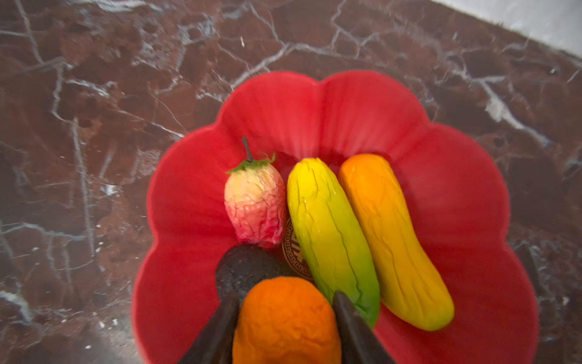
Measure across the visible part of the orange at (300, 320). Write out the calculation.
Physical span ≈ 3.8 cm
Edge pixels: (238, 320), (335, 320)
Apparent span = 335 − 238 = 97 px
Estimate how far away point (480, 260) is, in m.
0.140
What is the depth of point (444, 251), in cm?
15.6
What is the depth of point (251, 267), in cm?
13.7
